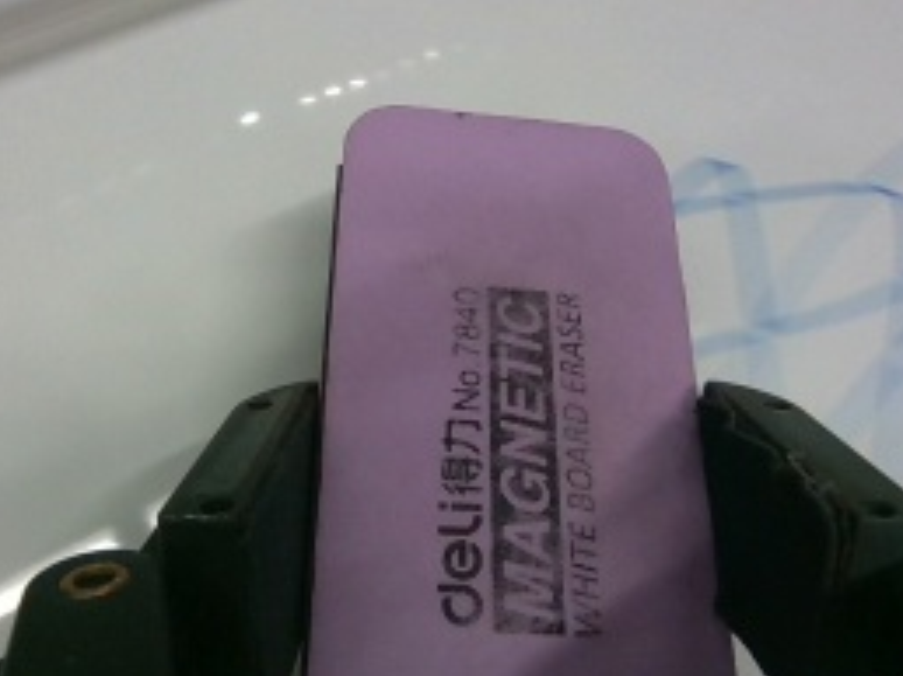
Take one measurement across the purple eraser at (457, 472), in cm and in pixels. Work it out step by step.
Physical size ~ 4.4 cm
Edges: (323, 472), (701, 472)
Size in pixels = 701 - 323 = 378 px
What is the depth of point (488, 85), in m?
0.160
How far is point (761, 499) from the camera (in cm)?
7.9
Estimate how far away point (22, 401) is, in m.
0.126
